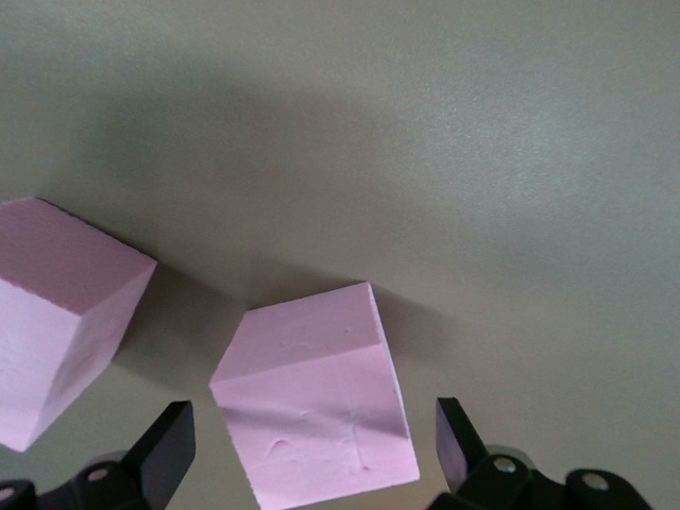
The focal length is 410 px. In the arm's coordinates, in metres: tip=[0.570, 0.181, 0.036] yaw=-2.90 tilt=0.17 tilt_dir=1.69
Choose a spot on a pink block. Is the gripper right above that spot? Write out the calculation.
Pink block: pixel (305, 387)
Going straight down, the gripper lands at: (315, 406)
Error right in the picture: about -0.001 m
Error up in the picture: about 0.021 m
Picture right, in the arm's axes = (cos(yaw), sin(yaw)) = (cos(-2.90), sin(-2.90)) = (-0.971, -0.239)
Picture up, in the arm's axes = (-sin(yaw), cos(yaw)) = (0.239, -0.971)
Move = error right * picture right + error up * picture up = -0.001 * (-0.971, -0.239) + 0.021 * (0.239, -0.971) = (0.006, -0.020) m
Goal = tip + move = (0.570, 0.181) + (0.006, -0.020) = (0.576, 0.161) m
Distance to move = sqrt(0.006^2 + (-0.020)^2) = 0.021 m
Lined up (within 0.02 m)? 0.021 >= 0.02, so no
